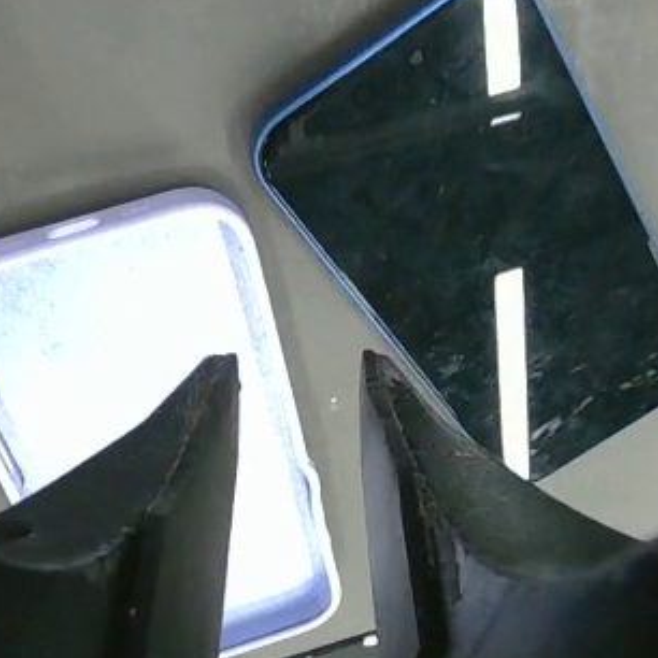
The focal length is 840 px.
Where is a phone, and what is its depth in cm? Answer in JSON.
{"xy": [448, 175], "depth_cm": 19.4}
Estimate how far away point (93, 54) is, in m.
0.175
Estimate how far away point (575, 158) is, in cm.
19.9
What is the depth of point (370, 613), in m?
0.280
